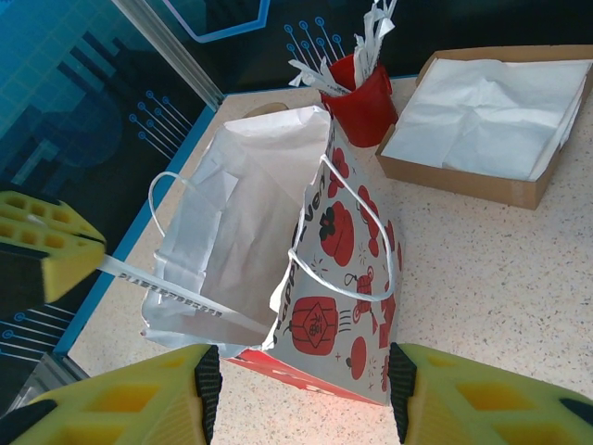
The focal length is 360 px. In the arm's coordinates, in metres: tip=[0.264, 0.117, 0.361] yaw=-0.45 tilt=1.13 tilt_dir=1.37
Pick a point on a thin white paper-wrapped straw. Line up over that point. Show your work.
Thin white paper-wrapped straw: at (176, 295)
Spot straight below the gripper: below the image
Error right in the image ~ -0.158 m
Error up in the image ~ 0.091 m
Image right, in the arm's axes = (cos(yaw), sin(yaw)) = (cos(-0.45), sin(-0.45)) = (0.900, -0.435)
Image up, in the arm's axes = (-sin(yaw), cos(yaw)) = (0.435, 0.900)
Move = error right * image right + error up * image up = -0.158 * (0.900, -0.435) + 0.091 * (0.435, 0.900) = (-0.103, 0.151) m
New position = tip + move = (0.264, 0.117) + (-0.103, 0.151) = (0.161, 0.268) m
Distance to move = sqrt((-0.103)**2 + 0.151**2) = 0.183 m
Lined up before moving (within 0.02 m)? 0.183 >= 0.02, so no
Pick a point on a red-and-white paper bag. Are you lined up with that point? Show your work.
Red-and-white paper bag: at (346, 278)
Spot straight below the gripper: below the image
Error right in the image ~ -0.046 m
Error up in the image ~ 0.109 m
Image right, in the arm's axes = (cos(yaw), sin(yaw)) = (cos(-0.45), sin(-0.45)) = (0.900, -0.435)
Image up, in the arm's axes = (-sin(yaw), cos(yaw)) = (0.435, 0.900)
Move = error right * image right + error up * image up = -0.046 * (0.900, -0.435) + 0.109 * (0.435, 0.900) = (0.006, 0.118) m
New position = tip + move = (0.264, 0.117) + (0.006, 0.118) = (0.270, 0.235) m
Distance to move = sqrt(0.006**2 + 0.118**2) = 0.118 m
Lined up (within 0.02 m)? 0.118 >= 0.02, so no
